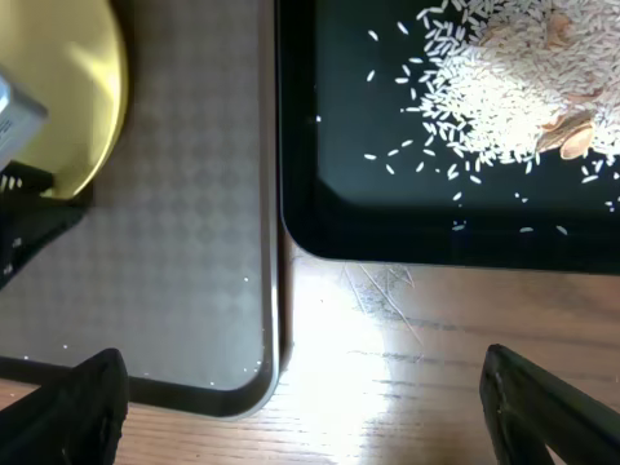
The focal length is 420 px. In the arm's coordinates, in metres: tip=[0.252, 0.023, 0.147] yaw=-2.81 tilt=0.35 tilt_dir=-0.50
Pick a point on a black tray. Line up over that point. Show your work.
Black tray: at (361, 213)
Where the gripper would land: (354, 258)
Error right in the picture ≈ 0.000 m
Error up in the picture ≈ 0.018 m
Picture right, in the arm's axes = (cos(yaw), sin(yaw)) = (cos(-2.81), sin(-2.81)) = (-0.946, -0.326)
Picture up, in the arm's axes = (-sin(yaw), cos(yaw)) = (0.326, -0.946)
Move = error right × picture right + error up × picture up = 0.000 × (-0.946, -0.326) + 0.018 × (0.326, -0.946) = (0.006, -0.017) m
Target = tip + move = (0.252, 0.023) + (0.006, -0.017) = (0.258, 0.006) m
Length of the move = √(0.006² + (-0.017)²) = 0.018 m
Lined up already (within 0.02 m)? 0.018 < 0.02, so yes
